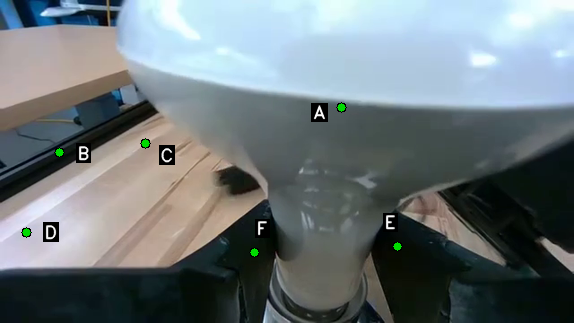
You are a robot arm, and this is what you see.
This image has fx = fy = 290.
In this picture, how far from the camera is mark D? Along the camera's viewing axis, mark D is 0.266 meters out.
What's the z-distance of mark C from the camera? The distance from the camera to mark C is 0.429 meters.
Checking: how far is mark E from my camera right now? From the viewpoint of this photo, mark E is 0.078 meters away.
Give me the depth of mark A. The distance between the camera and mark A comes out to 0.047 meters.
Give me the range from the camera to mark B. Mark B appears at a camera distance of 0.379 meters.
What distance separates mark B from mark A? The 3D distance between mark B and mark A comes to 0.456 meters.
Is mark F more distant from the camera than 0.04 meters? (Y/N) Y
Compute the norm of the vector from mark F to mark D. Measured in 3D, the distance from mark F to mark D is 0.308 meters.
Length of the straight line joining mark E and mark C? The distance from mark E to mark C is 0.430 meters.
